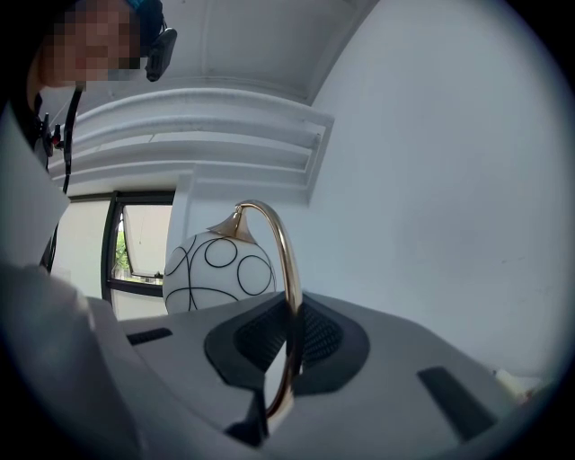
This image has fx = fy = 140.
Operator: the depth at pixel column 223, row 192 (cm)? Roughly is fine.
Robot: 93cm
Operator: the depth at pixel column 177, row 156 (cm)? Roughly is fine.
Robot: 87cm
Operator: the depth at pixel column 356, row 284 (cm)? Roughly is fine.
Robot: 58cm
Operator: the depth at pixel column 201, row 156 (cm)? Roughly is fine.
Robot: 92cm
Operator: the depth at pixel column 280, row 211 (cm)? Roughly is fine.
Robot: 103cm
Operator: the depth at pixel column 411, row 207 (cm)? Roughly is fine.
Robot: 35cm
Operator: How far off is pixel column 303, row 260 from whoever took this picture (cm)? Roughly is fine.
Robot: 99cm
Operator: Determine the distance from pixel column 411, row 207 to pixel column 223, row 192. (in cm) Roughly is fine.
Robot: 108cm
